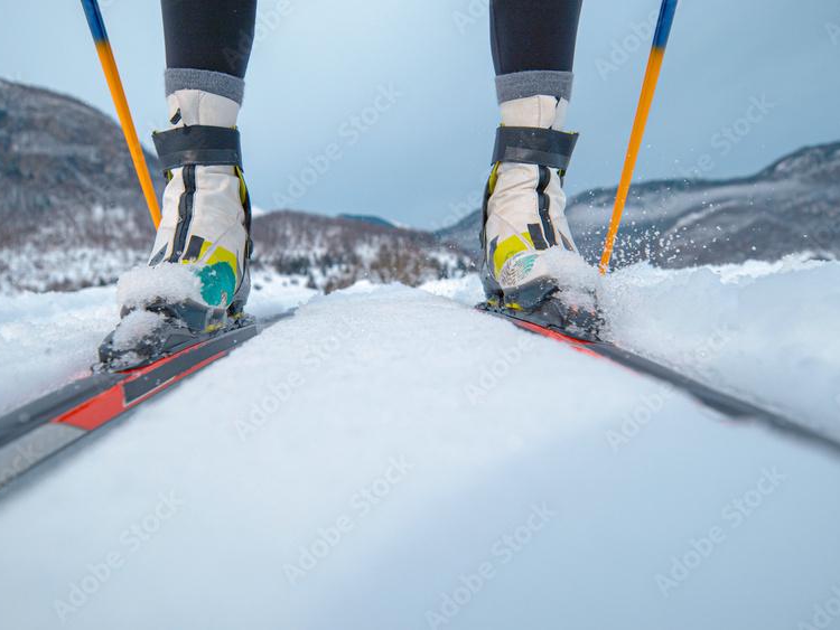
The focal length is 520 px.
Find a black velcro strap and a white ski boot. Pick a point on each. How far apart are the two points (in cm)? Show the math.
Black velcro strap: pixel (197, 147), depth ≈ 54.8 cm
White ski boot: pixel (190, 237), depth ≈ 52.9 cm
Difference in the image plane ≈ 9.8 cm
Depth difference = 54.8 − 52.9 = 1.9 cm
Total distance = √(difference in the image plane² + depth difference²) = √(9.8² + 1.9²) = 10.0 cm
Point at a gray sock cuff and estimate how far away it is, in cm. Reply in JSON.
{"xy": [204, 83], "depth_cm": 53.6}
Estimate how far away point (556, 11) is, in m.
0.558
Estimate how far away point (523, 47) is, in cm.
57.1
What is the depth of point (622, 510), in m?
0.228
